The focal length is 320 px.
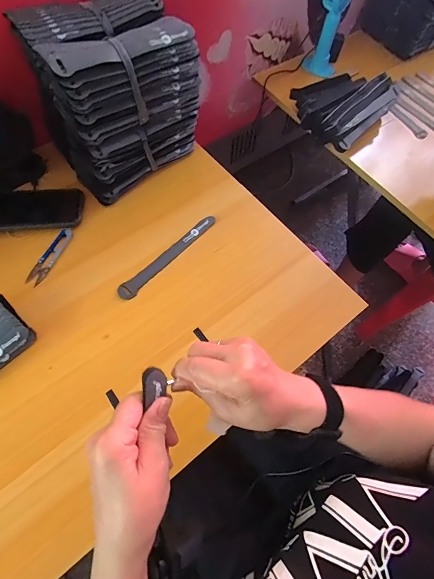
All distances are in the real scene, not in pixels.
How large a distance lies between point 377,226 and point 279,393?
2.655 feet

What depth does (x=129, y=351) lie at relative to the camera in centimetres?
45.7

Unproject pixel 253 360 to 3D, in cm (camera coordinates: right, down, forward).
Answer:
(3.2, 6.1, 27.8)

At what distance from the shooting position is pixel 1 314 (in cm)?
41.7

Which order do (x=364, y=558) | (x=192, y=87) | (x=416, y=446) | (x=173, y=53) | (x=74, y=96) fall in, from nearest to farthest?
(x=364, y=558) → (x=416, y=446) → (x=74, y=96) → (x=173, y=53) → (x=192, y=87)

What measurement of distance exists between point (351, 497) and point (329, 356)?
29.42 inches

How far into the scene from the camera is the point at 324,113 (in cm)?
64.9

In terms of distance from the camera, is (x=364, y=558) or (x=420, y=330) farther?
(x=420, y=330)

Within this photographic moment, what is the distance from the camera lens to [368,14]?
33.46 inches

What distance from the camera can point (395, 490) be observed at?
0.27 m

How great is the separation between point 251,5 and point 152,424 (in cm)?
80.8

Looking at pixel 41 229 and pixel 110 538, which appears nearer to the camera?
pixel 110 538

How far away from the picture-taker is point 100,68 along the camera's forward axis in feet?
1.34

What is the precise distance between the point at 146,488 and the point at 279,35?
939 millimetres

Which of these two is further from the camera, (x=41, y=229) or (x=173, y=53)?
(x=41, y=229)

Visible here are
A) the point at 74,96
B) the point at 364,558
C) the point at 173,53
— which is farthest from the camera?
the point at 173,53

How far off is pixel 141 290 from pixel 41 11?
40.5 centimetres

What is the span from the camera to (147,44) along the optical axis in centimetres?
42.9

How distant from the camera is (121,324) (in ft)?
1.51

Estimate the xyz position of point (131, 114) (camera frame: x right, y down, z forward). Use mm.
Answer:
(-124, -254, 467)

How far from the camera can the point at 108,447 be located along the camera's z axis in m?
0.24

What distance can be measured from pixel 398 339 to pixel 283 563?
946 mm

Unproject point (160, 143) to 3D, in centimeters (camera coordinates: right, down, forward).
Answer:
(-9.6, -24.8, 54.6)
